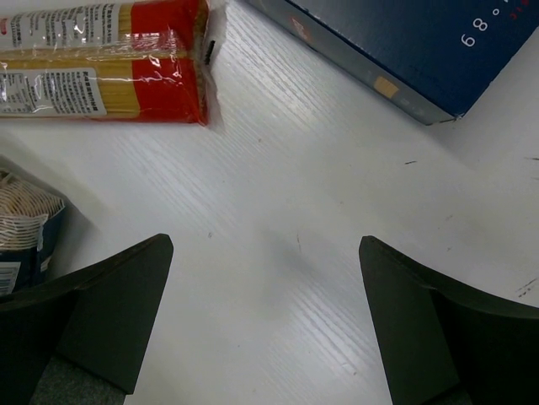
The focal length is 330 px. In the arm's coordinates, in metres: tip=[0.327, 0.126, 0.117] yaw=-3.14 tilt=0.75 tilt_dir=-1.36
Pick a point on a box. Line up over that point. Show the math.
Box: at (431, 55)
Going straight down, the gripper lands at: (296, 207)
Gap right in the image ~ 0.071 m
Gap up in the image ~ 0.084 m
Image right, in the arm's axes = (cos(yaw), sin(yaw)) = (cos(-3.14), sin(-3.14)) = (-1.000, -0.002)
Image up, in the arm's axes = (-sin(yaw), cos(yaw)) = (0.002, -1.000)
Move = gap right * image right + gap up * image up = 0.071 * (-1.000, -0.002) + 0.084 * (0.002, -1.000) = (-0.071, -0.084) m
Target = tip + move = (0.327, 0.126) + (-0.071, -0.084) = (0.256, 0.042) m
Distance to move = sqrt((-0.071)**2 + (-0.084)**2) = 0.110 m
Lined up before moving (within 0.02 m)? 0.110 >= 0.02, so no
